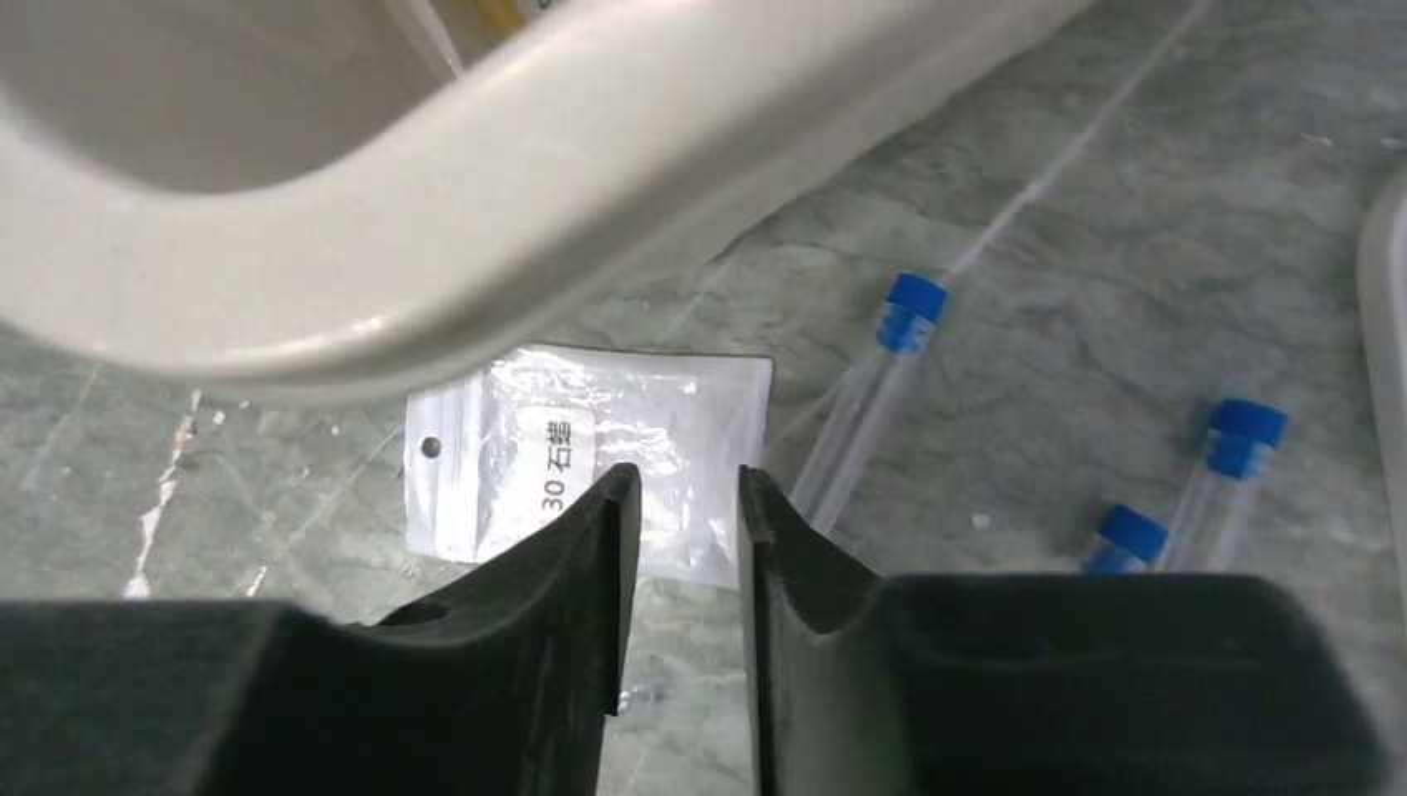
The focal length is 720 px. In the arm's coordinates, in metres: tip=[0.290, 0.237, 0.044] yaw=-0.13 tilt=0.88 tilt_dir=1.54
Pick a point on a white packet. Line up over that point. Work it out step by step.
White packet: at (564, 413)
Where the gripper would land: (712, 467)
Offset right in the picture ≈ -0.039 m
Offset up in the picture ≈ 0.014 m
Picture right, in the arm's axes = (cos(yaw), sin(yaw)) = (cos(-0.13), sin(-0.13)) = (0.992, -0.130)
Picture up, in the arm's axes = (-sin(yaw), cos(yaw)) = (0.130, 0.992)
Move = offset right * picture right + offset up * picture up = -0.039 * (0.992, -0.130) + 0.014 * (0.130, 0.992) = (-0.037, 0.019) m
Goal = tip + move = (0.290, 0.237) + (-0.037, 0.019) = (0.253, 0.256) m
Length of the move = sqrt((-0.037)^2 + 0.019^2) = 0.042 m
Lined up to begin with (within 0.02 m)? 0.042 >= 0.02, so no
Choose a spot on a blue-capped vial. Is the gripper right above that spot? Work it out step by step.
Blue-capped vial: at (1248, 423)
Where the gripper would land: (712, 467)
Offset right in the picture ≈ 0.125 m
Offset up in the picture ≈ 0.011 m
Picture right, in the arm's axes = (cos(yaw), sin(yaw)) = (cos(-0.13), sin(-0.13)) = (0.992, -0.130)
Picture up, in the arm's axes = (-sin(yaw), cos(yaw)) = (0.130, 0.992)
Move = offset right * picture right + offset up * picture up = 0.125 * (0.992, -0.130) + 0.011 * (0.130, 0.992) = (0.125, -0.005) m
Goal = tip + move = (0.290, 0.237) + (0.125, -0.005) = (0.415, 0.232) m
Length of the move = sqrt(0.125^2 + (-0.005)^2) = 0.125 m
Lined up (within 0.02 m)? 0.125 >= 0.02, so no
